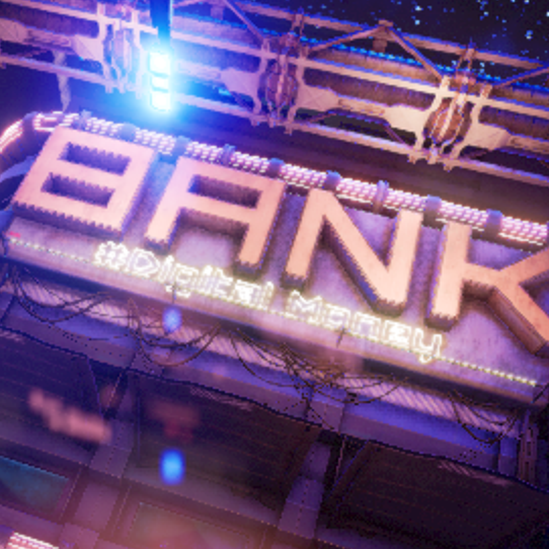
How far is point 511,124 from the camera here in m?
20.9

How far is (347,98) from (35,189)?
9530mm

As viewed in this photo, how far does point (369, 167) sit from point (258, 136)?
457 cm

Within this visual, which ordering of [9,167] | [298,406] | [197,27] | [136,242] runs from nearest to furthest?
1. [298,406]
2. [136,242]
3. [197,27]
4. [9,167]

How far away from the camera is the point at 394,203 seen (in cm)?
2158

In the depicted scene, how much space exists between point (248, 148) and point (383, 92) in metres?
6.21

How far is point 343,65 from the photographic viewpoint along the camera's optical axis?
19.9 meters

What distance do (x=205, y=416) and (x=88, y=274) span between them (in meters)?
6.54

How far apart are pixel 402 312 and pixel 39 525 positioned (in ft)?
36.8

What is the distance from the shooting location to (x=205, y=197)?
19.5m

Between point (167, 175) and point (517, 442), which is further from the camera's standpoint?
point (167, 175)

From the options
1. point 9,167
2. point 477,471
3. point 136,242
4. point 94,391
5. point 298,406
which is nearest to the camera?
point 477,471

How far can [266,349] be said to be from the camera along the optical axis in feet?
59.0

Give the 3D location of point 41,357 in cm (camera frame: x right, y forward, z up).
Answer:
(-512, 1349, -182)

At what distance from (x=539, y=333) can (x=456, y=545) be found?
5.98 m

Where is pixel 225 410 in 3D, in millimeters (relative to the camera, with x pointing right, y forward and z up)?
(-1050, 13212, -2860)

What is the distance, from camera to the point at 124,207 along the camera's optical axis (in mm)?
18840

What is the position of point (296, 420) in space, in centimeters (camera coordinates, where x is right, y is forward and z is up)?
(39, 1276, -294)

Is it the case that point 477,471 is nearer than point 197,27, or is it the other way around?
point 477,471

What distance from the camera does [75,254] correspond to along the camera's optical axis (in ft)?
60.4

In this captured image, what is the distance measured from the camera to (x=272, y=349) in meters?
18.3

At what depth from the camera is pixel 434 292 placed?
1850 centimetres

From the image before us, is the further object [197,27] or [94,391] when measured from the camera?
[197,27]
